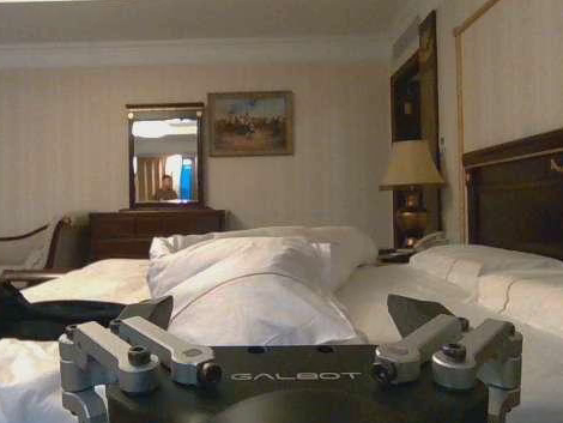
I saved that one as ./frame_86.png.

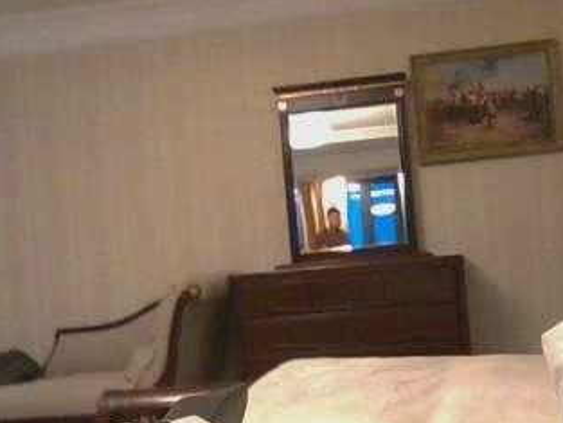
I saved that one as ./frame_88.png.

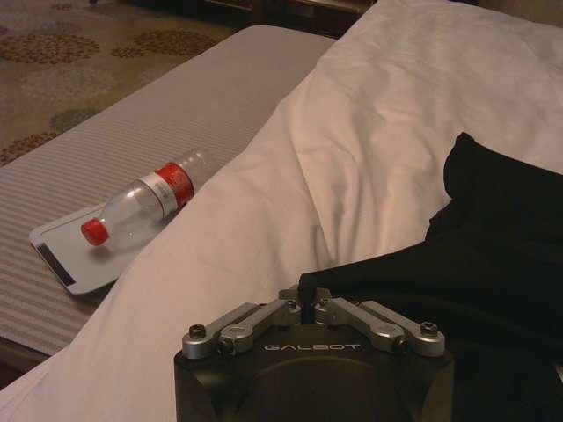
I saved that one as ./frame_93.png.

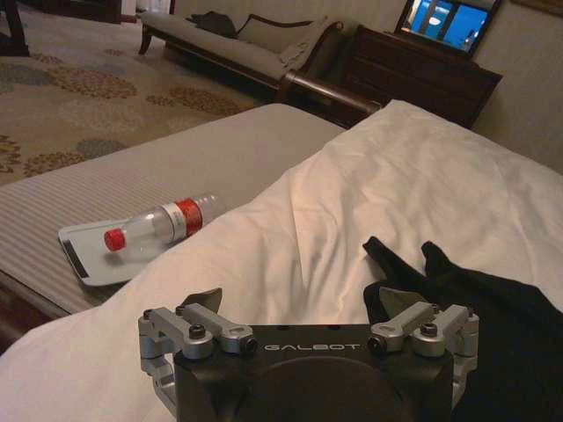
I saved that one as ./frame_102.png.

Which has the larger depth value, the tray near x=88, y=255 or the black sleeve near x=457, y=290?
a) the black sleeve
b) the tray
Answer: b)
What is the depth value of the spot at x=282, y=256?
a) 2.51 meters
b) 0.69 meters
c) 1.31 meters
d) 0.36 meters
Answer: d)
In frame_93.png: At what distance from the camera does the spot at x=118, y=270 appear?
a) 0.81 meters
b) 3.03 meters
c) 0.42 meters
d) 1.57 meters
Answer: c)
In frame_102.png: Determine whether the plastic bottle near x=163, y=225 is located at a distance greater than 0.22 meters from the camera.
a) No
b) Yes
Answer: b)
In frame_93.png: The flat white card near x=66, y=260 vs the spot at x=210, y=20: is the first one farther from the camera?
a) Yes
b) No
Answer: b)
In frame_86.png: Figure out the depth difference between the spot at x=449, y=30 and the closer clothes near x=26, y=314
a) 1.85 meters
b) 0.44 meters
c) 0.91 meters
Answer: a)
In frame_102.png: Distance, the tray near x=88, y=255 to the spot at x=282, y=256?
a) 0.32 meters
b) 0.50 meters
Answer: a)
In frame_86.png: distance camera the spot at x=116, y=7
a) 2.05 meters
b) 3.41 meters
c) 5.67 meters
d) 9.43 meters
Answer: b)
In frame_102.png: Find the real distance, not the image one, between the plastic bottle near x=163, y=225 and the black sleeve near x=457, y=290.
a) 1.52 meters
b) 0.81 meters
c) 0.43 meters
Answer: c)
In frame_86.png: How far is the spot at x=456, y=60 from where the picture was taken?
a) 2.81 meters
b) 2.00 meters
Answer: a)
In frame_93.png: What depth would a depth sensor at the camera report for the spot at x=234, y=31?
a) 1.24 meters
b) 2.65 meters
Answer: b)
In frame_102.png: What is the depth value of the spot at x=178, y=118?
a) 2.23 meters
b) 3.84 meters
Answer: a)
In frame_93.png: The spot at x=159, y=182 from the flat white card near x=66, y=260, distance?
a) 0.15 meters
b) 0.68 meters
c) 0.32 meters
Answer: a)
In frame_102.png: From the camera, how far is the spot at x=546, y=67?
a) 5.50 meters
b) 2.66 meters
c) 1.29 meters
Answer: b)
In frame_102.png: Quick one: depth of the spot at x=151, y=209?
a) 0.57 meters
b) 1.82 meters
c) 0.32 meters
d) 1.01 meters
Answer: a)
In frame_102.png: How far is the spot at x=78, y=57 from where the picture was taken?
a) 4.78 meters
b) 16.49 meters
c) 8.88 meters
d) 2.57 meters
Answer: d)
